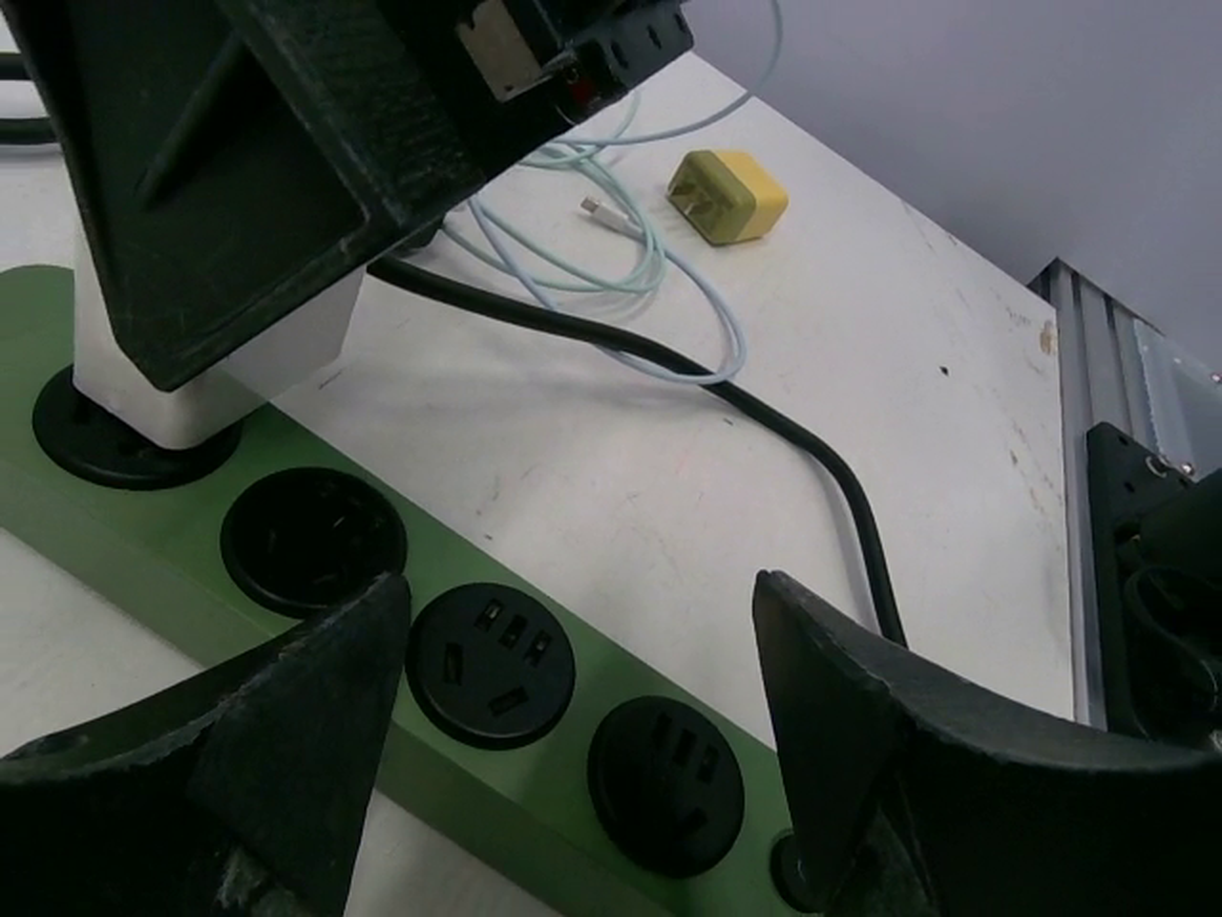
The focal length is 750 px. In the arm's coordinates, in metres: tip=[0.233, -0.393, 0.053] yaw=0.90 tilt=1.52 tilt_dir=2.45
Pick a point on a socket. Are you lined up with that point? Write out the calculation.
Socket: at (489, 667)
Spot straight below the gripper: (546, 633)
Gap right in the picture ~ -0.013 m
Gap up in the picture ~ -0.010 m
Picture right, in the arm's axes = (cos(yaw), sin(yaw)) = (cos(0.90), sin(0.90)) = (0.622, 0.783)
Picture up, in the arm's axes = (-sin(yaw), cos(yaw)) = (-0.783, 0.622)
Move = gap right * picture right + gap up * picture up = -0.013 * (0.622, 0.783) + (-0.010) * (-0.783, 0.622) = (0.000, -0.016) m
New position = tip + move = (0.233, -0.393) + (0.000, -0.016) = (0.233, -0.409) m
Distance to move = sqrt(0.000**2 + (-0.016)**2) = 0.016 m
Lined up (within 0.02 m)? 0.016 < 0.02, so yes
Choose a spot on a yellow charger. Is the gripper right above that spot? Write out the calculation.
Yellow charger: at (722, 190)
Spot straight below the gripper: (546, 633)
Gap right in the picture ~ 0.073 m
Gap up in the picture ~ 0.239 m
Picture right, in the arm's axes = (cos(yaw), sin(yaw)) = (cos(0.90), sin(0.90)) = (0.622, 0.783)
Picture up, in the arm's axes = (-sin(yaw), cos(yaw)) = (-0.783, 0.622)
Move = gap right * picture right + gap up * picture up = 0.073 * (0.622, 0.783) + 0.239 * (-0.783, 0.622) = (-0.142, 0.206) m
New position = tip + move = (0.233, -0.393) + (-0.142, 0.206) = (0.091, -0.187) m
Distance to move = sqrt((-0.142)**2 + 0.206**2) = 0.250 m
Lined up (within 0.02 m)? 0.250 >= 0.02, so no
